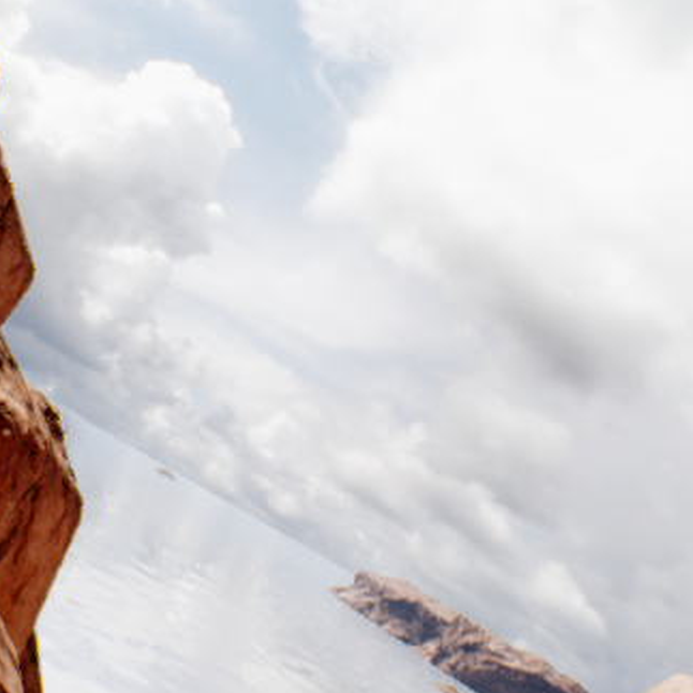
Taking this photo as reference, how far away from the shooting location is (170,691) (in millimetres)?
60218

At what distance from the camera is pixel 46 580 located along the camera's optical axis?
83.4 ft

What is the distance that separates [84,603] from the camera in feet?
228

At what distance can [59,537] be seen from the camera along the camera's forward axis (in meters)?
25.6

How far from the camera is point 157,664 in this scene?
214 feet

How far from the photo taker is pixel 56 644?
5484 cm

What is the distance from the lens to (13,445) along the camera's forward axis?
55.3 feet

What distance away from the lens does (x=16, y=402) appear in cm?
1799

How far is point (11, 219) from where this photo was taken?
107 ft

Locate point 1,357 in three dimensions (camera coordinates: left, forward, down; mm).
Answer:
(10707, 20464, 163)
